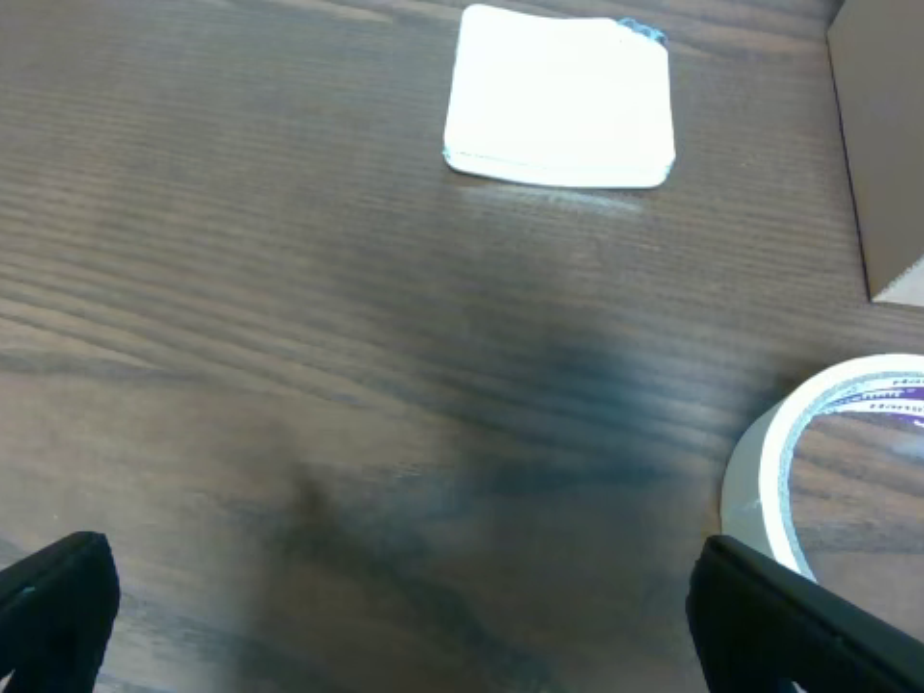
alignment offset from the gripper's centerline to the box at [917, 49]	right: 16.2 centimetres, then up: 7.1 centimetres
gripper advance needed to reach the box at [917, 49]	14.4 centimetres
